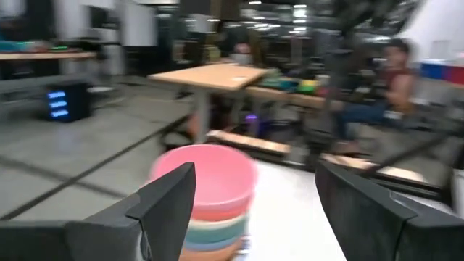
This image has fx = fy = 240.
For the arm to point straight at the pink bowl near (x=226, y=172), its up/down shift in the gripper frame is 13 cm down.
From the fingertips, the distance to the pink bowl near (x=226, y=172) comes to 27 cm.
